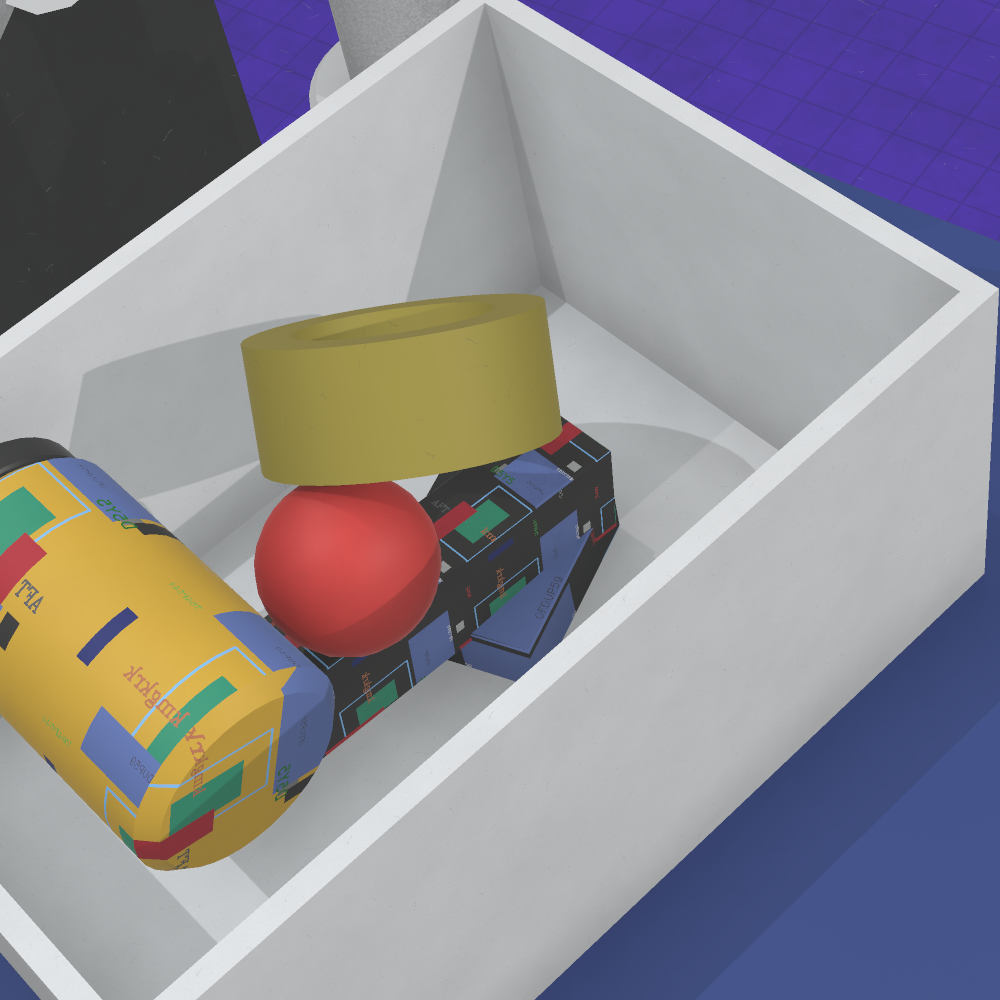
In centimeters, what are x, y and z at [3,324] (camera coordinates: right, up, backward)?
(-28.2, 10.0, -121.0)

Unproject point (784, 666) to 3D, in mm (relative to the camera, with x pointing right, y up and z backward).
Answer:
(102, -60, -768)

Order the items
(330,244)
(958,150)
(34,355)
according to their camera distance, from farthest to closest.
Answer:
(958,150), (330,244), (34,355)

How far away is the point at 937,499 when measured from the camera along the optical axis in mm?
782

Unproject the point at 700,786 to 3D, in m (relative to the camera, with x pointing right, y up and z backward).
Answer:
(0.073, -0.104, -0.774)

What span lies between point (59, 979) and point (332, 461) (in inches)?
8.03

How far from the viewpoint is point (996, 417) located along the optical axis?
90.0 centimetres

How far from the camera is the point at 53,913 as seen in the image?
82.3 centimetres

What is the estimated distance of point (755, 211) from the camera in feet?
2.598

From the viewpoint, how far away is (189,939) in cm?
80.8

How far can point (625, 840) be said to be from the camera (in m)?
0.755

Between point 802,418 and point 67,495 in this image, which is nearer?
point 67,495

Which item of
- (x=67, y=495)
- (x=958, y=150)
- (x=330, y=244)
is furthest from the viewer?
(x=958, y=150)

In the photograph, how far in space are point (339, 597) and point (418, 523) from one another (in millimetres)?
40

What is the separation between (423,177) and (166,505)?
0.172 m

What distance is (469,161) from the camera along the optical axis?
0.896 meters

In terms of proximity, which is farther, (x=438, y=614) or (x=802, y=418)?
(x=802, y=418)

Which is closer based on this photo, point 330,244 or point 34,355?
point 34,355

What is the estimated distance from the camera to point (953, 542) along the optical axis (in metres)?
0.815

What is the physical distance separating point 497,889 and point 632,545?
21.9 cm

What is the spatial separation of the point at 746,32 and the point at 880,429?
1.434m

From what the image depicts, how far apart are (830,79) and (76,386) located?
1.352m

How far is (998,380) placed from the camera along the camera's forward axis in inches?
35.90
